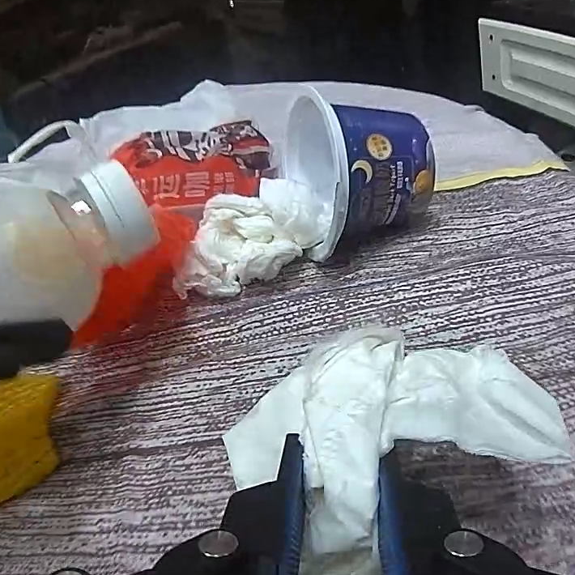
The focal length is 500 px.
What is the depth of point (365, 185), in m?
0.223
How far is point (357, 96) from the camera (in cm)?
45.1
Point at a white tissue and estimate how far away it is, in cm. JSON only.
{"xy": [244, 240], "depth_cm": 24.3}
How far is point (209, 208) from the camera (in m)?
0.248
